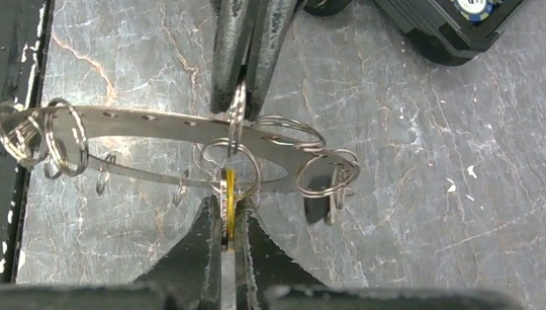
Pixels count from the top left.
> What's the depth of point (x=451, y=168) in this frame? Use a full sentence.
The scene depth at point (x=451, y=168) is 379 mm.
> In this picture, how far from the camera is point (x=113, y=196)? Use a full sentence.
Along the camera's viewing axis, point (x=113, y=196) is 305 mm out.
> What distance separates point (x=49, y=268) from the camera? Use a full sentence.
The z-distance from the camera to point (x=49, y=268) is 285 mm.
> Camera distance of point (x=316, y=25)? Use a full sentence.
Relative to the camera, point (x=316, y=25) sits at a depth of 374 mm.
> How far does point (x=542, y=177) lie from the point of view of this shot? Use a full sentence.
The scene depth at point (x=542, y=177) is 401 mm.
